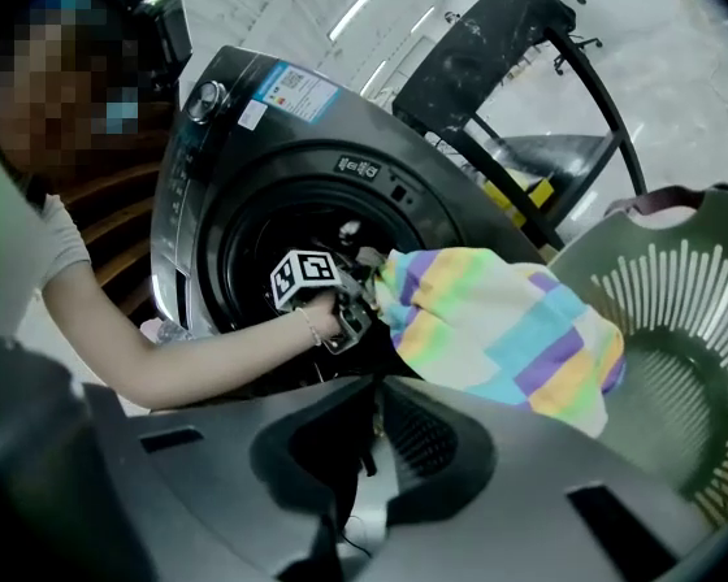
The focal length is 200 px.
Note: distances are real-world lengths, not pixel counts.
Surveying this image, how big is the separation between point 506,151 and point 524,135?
0.402ft

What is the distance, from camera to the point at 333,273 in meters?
0.298

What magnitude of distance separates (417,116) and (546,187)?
0.451 metres

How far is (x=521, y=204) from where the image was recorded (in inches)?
15.22

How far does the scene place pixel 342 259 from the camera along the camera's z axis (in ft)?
2.493

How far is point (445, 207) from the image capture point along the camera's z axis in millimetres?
252

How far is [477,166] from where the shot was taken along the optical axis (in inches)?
14.22

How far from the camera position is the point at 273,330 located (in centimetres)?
25.0

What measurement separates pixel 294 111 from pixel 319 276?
0.749ft

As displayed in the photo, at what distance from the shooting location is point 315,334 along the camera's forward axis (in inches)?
10.77

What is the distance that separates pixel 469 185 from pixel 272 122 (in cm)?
28.8

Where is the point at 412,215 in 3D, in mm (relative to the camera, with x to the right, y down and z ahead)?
(70, -110, 264)

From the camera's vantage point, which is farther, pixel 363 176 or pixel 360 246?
pixel 360 246

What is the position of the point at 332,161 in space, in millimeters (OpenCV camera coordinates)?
(-45, -171, 230)

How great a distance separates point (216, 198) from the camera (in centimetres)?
24.4

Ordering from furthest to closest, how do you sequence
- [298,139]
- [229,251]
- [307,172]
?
1. [229,251]
2. [307,172]
3. [298,139]

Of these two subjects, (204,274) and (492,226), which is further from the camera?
(204,274)

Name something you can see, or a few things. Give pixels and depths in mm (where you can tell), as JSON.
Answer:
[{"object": "striped cloth", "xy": [508, 335]}, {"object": "washing machine", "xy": [263, 168], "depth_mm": 230}, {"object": "green laundry basket", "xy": [705, 335]}]
